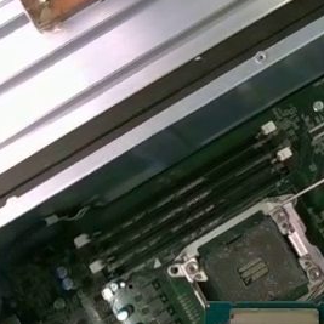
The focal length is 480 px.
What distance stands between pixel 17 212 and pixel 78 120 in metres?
0.18

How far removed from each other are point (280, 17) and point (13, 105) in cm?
25.9

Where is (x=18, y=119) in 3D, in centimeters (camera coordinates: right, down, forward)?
(-10.7, -3.2, 39.0)

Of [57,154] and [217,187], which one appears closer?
[57,154]

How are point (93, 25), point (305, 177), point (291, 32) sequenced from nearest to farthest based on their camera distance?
point (291, 32)
point (305, 177)
point (93, 25)

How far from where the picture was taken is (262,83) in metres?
0.26

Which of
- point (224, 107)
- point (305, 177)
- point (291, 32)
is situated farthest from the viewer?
point (305, 177)

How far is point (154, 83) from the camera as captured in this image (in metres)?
0.20

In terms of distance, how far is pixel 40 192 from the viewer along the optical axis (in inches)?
7.96

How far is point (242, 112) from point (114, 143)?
0.13 m

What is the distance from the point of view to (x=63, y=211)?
31.9cm

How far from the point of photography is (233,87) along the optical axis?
0.19 metres

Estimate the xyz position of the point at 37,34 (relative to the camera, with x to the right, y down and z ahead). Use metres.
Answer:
(-0.095, -0.099, 0.395)

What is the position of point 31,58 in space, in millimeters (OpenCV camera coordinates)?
(-99, -79, 394)

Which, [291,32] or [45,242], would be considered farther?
[45,242]

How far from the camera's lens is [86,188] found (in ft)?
0.96

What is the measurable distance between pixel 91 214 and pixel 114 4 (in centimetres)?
16.2

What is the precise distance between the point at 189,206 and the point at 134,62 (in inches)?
4.73

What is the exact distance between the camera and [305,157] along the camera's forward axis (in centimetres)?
32.7

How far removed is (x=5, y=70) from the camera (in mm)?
398

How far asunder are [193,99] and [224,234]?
0.16 m

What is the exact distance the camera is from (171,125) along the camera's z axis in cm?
19.9
